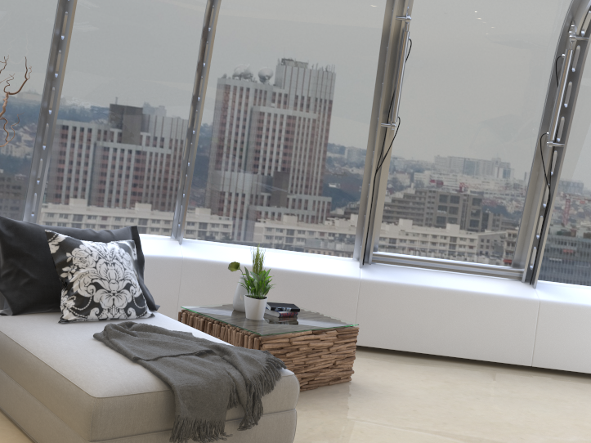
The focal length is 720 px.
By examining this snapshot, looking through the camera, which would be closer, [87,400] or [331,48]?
[87,400]

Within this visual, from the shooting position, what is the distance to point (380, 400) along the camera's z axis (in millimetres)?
4930

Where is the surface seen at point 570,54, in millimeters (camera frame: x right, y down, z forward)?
(2186, -1330, 5668)

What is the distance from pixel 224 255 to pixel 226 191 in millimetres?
611

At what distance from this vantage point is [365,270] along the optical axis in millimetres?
6382

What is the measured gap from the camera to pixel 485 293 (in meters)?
6.17

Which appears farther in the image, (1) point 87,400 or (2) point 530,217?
(2) point 530,217

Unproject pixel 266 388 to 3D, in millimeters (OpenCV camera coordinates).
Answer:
(-146, 834, 3651)

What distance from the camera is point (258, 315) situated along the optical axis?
16.5ft

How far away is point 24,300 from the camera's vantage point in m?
4.32

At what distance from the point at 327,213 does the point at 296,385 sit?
296 cm

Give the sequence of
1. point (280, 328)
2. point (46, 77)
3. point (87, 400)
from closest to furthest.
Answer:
point (87, 400), point (280, 328), point (46, 77)

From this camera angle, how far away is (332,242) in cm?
670

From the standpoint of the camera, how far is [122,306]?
14.5 feet

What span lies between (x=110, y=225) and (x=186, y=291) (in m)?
0.92

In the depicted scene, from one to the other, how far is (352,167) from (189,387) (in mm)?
3488

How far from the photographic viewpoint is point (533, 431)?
4.62 metres

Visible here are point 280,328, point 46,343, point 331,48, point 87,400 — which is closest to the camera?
point 87,400

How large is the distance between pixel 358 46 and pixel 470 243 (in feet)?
6.72

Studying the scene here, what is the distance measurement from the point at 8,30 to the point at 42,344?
2.83m

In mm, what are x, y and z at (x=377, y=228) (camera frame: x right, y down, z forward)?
(744, 63, 6575)

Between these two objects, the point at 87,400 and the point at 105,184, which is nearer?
the point at 87,400

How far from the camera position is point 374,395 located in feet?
16.5
